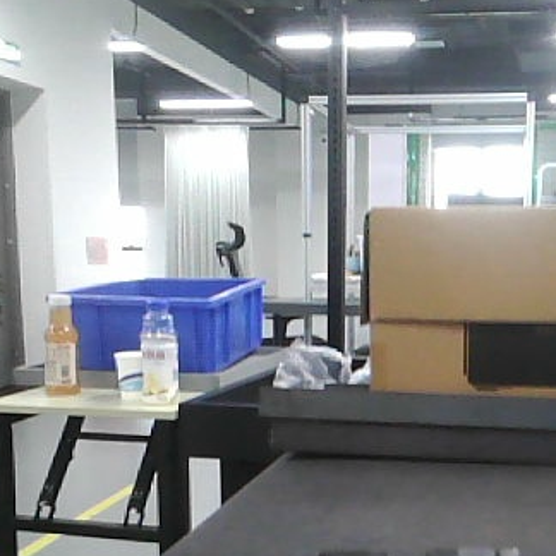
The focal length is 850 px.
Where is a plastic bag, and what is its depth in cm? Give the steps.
Position in the image: (311, 368)
Edges: (280, 365), (349, 365)
Size in the image = 349 - 280 = 69 px
Real size ~ 12.9 cm
Distance from the camera = focal length * real size / size in the image = 850 * 12.9 / 69 = 158.9 cm
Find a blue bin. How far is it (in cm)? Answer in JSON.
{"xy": [215, 311], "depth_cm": 163.4}
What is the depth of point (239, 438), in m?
1.402
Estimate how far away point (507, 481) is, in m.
0.897
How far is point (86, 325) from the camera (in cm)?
163.2
